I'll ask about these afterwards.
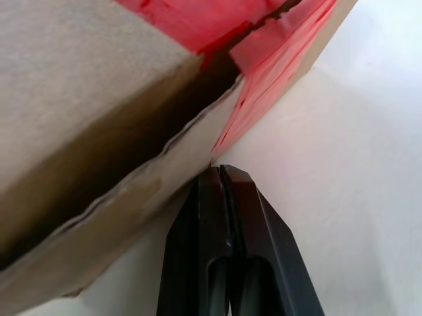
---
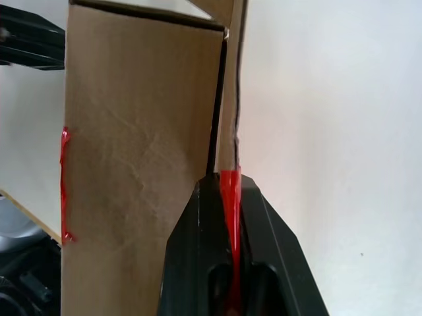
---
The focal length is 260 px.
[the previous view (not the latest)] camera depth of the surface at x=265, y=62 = 6.2 cm.
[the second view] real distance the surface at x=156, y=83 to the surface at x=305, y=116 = 12.1 cm.
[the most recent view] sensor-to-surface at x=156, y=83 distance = 10.0 cm.
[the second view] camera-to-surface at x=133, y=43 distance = 9.8 cm.
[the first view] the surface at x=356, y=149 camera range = 10.9 cm.
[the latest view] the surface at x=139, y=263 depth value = 10.8 cm.
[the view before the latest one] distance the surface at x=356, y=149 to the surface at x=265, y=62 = 7.1 cm.
